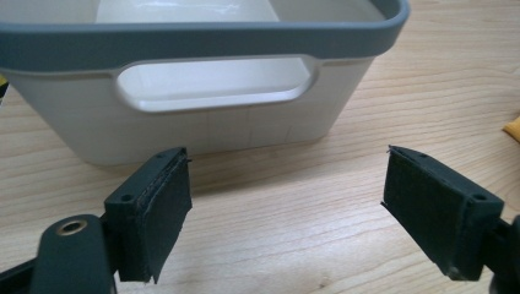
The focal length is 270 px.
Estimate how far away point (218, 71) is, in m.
0.220
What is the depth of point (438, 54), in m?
0.289
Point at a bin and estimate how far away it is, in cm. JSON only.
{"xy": [202, 115], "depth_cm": 13.3}
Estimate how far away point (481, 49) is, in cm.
30.8
